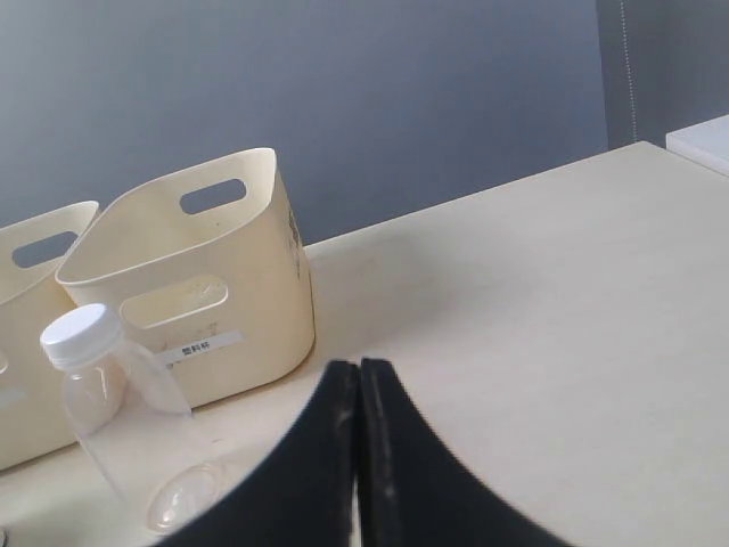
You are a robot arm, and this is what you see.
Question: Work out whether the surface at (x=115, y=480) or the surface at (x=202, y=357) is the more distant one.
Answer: the surface at (x=202, y=357)

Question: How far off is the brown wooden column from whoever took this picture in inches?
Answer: not in this picture

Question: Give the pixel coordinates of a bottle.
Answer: (x=127, y=415)

